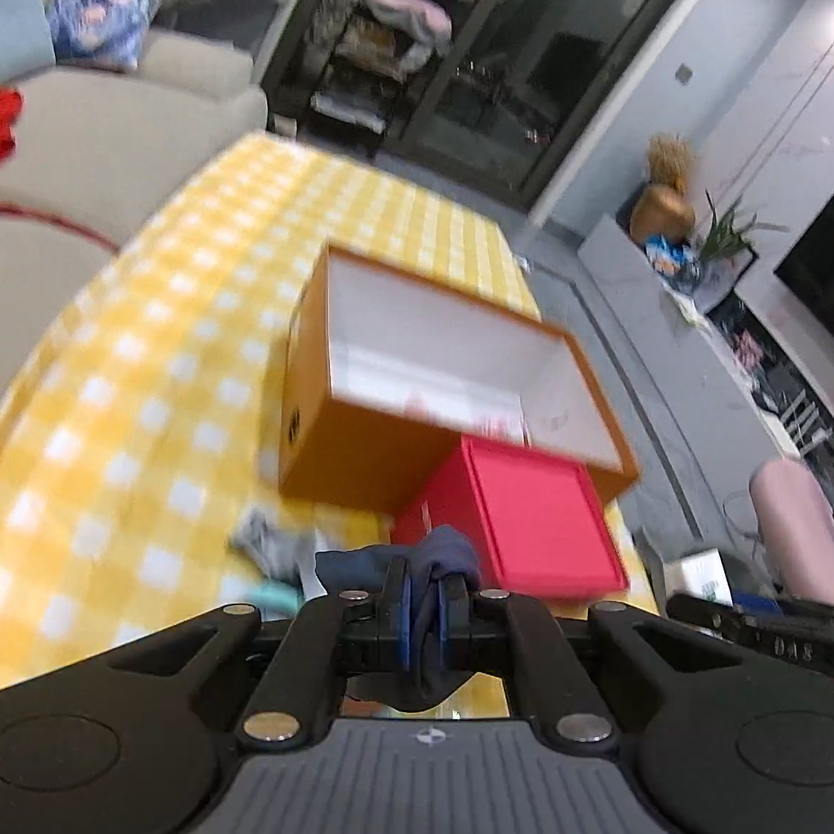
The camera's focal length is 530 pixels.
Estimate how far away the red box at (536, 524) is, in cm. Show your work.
Real span: about 14.4 cm
Opposite edges: (420, 494), (614, 545)
Span in pixels = sqrt((614 - 420)^2 + (545 - 494)^2) = 201 px
Depth = focal length * real span / span in pixels = 530 * 14.4 / 201 = 38.0 cm
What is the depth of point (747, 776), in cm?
4.4
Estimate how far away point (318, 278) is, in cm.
43.1
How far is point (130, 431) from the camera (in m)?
0.366
